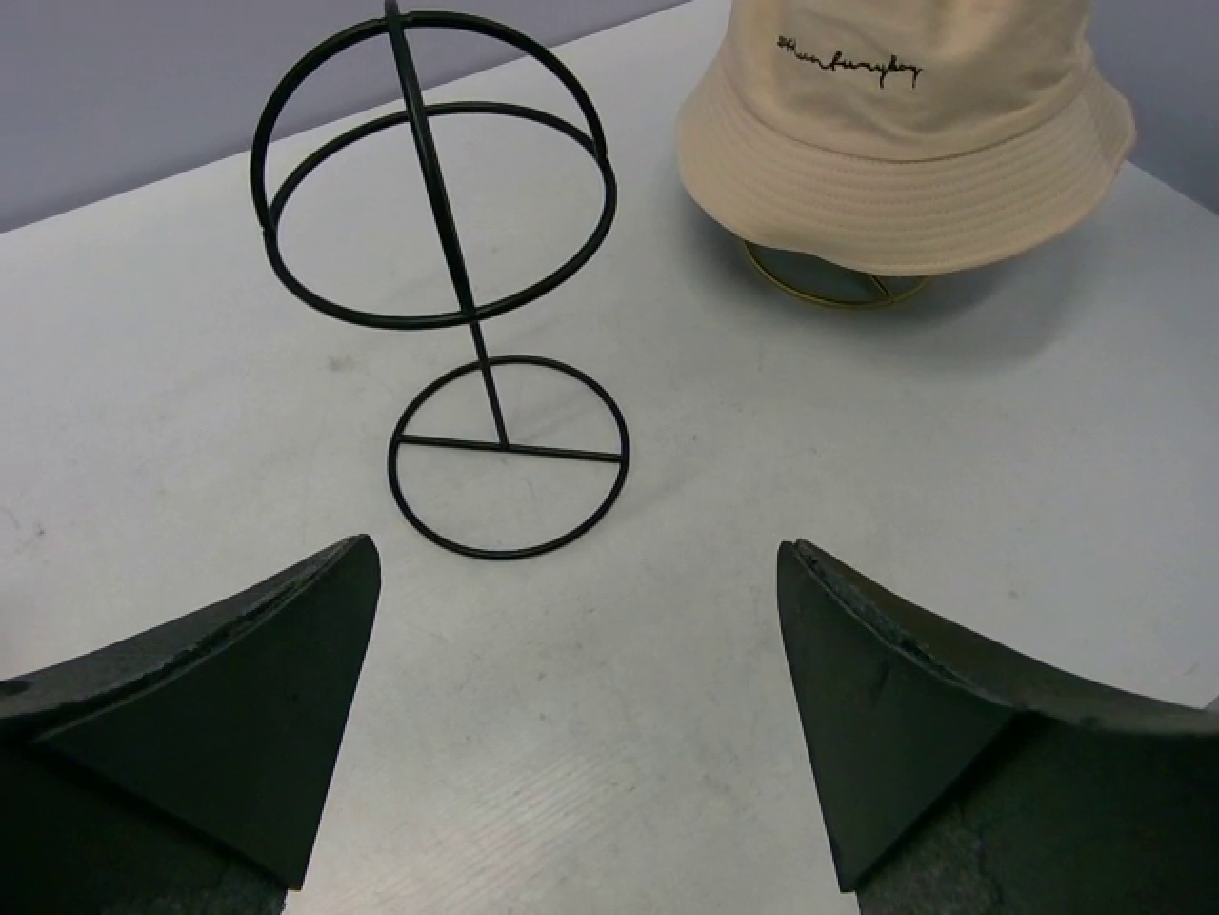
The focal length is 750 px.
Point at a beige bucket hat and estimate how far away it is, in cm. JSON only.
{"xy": [896, 138], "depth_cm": 37.6}
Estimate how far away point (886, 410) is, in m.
0.47
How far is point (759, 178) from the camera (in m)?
0.41
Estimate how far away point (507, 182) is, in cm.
58.6
